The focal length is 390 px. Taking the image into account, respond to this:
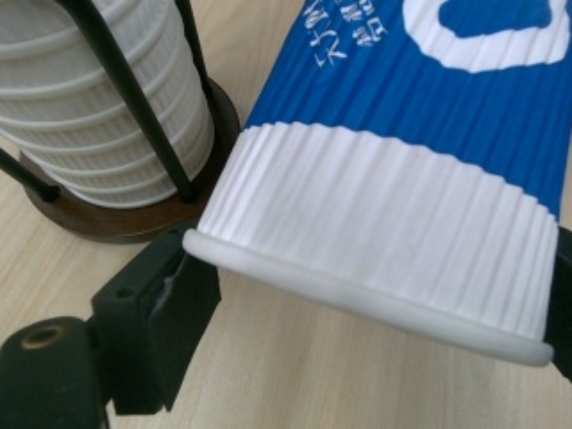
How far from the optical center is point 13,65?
11.1cm

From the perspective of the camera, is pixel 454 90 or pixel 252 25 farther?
pixel 252 25

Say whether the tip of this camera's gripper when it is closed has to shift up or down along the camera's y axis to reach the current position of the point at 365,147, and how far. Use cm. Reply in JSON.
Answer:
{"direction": "up", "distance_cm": 1.8}

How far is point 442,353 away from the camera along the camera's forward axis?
0.557ft

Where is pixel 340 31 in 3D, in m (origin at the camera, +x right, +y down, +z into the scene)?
(0.009, -0.031, 0.065)

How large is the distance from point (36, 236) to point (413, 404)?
190 mm

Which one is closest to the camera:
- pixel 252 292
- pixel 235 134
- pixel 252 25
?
pixel 252 292

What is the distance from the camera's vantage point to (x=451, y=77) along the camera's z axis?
62 millimetres

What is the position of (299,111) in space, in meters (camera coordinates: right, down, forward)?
(0.002, -0.017, 0.065)

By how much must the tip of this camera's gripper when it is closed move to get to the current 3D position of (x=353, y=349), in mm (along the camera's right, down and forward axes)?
(9, 53, 60)

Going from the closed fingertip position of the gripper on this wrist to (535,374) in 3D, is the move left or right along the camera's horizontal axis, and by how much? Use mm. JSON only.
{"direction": "right", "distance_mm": 92}

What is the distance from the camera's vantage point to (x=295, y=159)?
64 millimetres

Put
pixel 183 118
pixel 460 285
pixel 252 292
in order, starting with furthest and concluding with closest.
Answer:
pixel 252 292
pixel 183 118
pixel 460 285

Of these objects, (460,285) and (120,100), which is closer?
(460,285)

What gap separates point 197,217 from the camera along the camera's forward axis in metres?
0.190

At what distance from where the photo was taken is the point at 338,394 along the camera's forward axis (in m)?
0.164

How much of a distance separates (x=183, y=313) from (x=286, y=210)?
0.033m

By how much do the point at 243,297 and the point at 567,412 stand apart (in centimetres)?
15.3

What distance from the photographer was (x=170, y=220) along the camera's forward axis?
187mm

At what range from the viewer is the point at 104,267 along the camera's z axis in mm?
190

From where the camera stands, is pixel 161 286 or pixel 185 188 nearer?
pixel 161 286

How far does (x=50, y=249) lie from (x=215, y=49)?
0.487 ft

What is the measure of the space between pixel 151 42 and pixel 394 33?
9.3cm

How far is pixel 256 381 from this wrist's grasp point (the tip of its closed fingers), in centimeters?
9.1

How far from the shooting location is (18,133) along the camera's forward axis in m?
0.142

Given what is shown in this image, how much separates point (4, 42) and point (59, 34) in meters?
0.013

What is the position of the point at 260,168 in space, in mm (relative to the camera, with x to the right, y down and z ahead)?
(-4, -8, 66)
